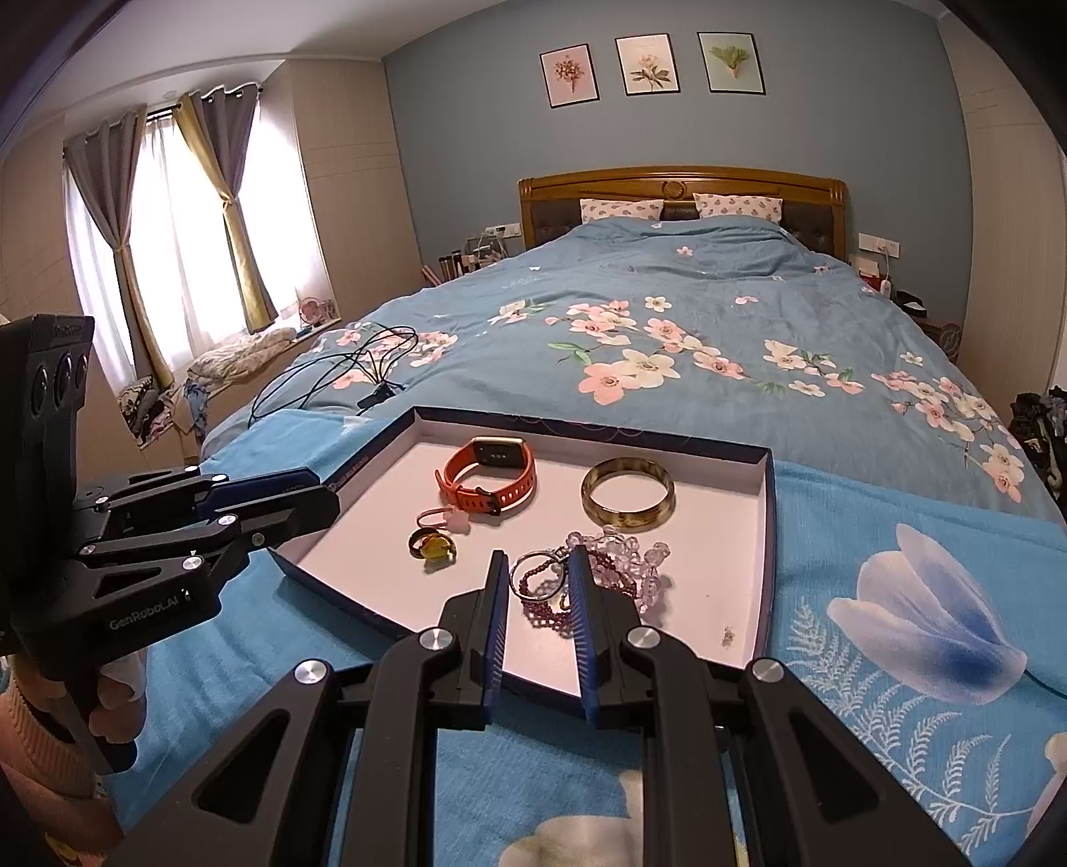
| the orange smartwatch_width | 69 mm. |
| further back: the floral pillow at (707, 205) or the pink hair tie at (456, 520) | The floral pillow. |
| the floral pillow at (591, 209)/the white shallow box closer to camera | The white shallow box. |
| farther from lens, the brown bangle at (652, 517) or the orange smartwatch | The orange smartwatch. |
